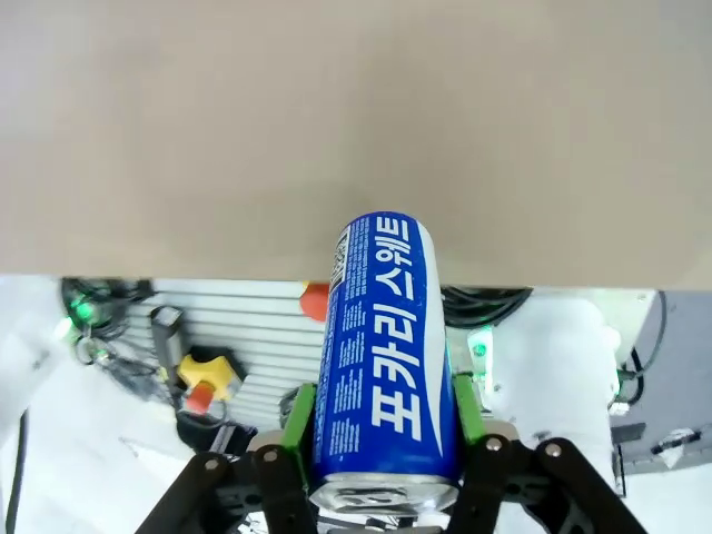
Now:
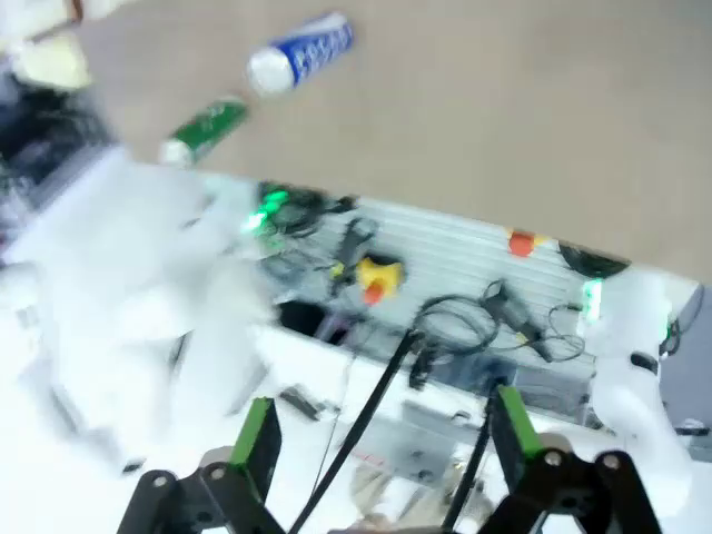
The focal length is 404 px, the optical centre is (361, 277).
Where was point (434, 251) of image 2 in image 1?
[257, 334]
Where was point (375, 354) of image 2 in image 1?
hidden
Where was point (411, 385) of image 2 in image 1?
hidden
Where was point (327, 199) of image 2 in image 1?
[124, 289]
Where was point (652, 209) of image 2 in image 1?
[511, 168]
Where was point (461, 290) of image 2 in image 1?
[313, 379]
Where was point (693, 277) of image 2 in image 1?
[643, 284]
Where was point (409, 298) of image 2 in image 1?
[262, 396]
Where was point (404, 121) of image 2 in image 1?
[75, 154]
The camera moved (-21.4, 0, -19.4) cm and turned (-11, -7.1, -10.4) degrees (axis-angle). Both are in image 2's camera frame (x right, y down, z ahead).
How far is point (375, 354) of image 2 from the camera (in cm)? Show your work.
In image 1: hidden, so can't triangulate
Estimated depth ~ 104.9 cm
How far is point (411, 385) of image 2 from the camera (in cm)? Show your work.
In image 1: hidden, so can't triangulate
Estimated depth ~ 98.0 cm
